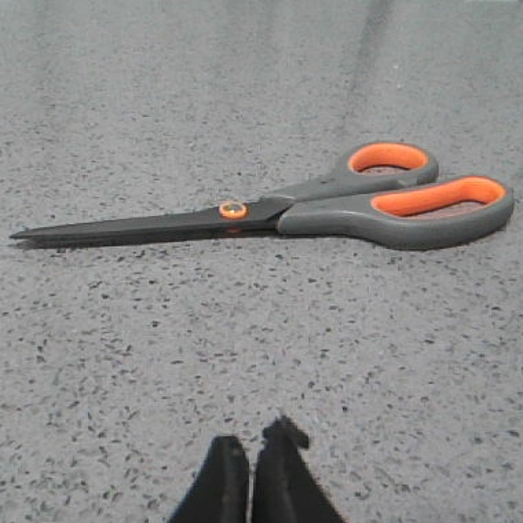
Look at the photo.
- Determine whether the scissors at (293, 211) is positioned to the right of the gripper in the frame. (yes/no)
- Yes.
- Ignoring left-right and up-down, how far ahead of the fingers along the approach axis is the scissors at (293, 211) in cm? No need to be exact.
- 16 cm.
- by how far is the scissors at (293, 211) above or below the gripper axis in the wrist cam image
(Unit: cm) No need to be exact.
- 1 cm up.
